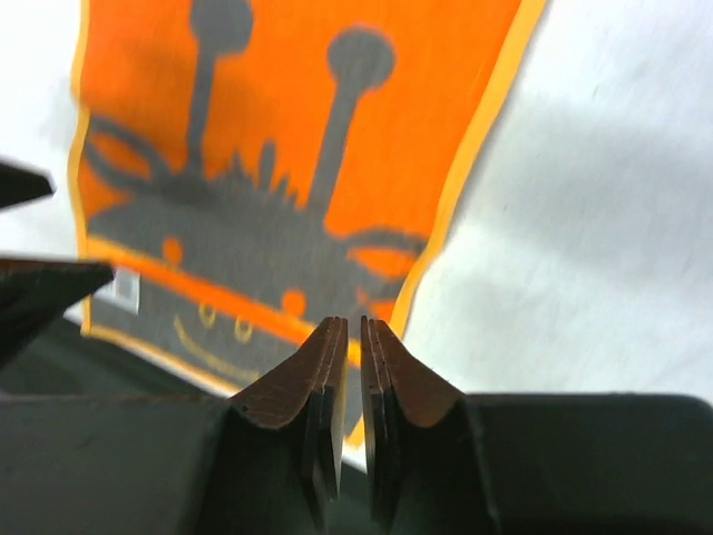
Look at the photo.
### distance from camera to point (275, 58) in meters?
That's 0.241 m.

### Depth reading at point (284, 105) in meters?
The camera is 0.249 m from point (284, 105).

### Report the point-to-point distance between point (284, 105) and point (275, 58). In meters, please.
Best guess: 0.025 m.

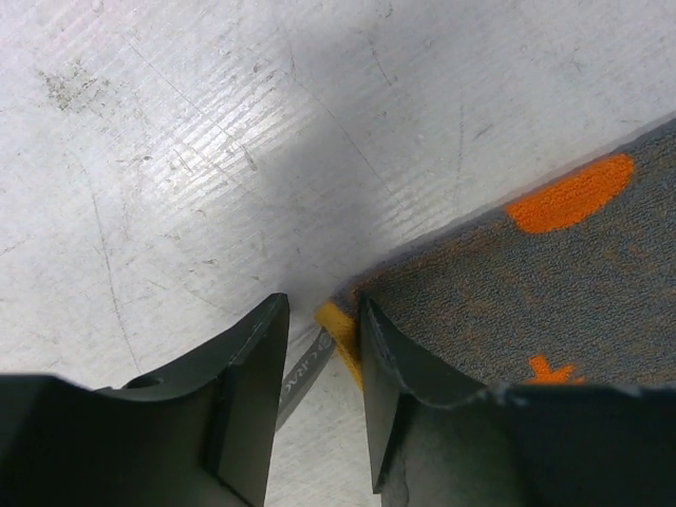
### distance from camera to point (294, 374) in meters?
That's 0.160 m.

### Depth reading at point (541, 59) in meters?
The camera is 0.125 m from point (541, 59).

### Report the point-to-point distance between point (538, 219) and point (557, 163). In meters, please.
Best guess: 0.019 m.

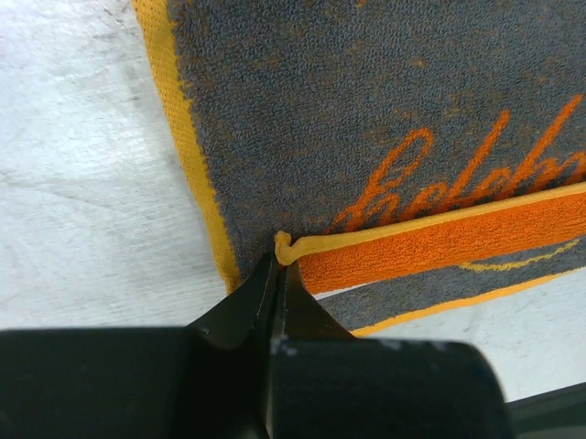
### distance from camera to point (493, 243) in meters?
That's 0.172 m.

### Depth reading at point (402, 133) in meters?
The camera is 0.135 m from point (402, 133).

### Report the point-to-point distance between point (461, 194) and point (161, 217). In meters, please.
Best guess: 0.125 m.

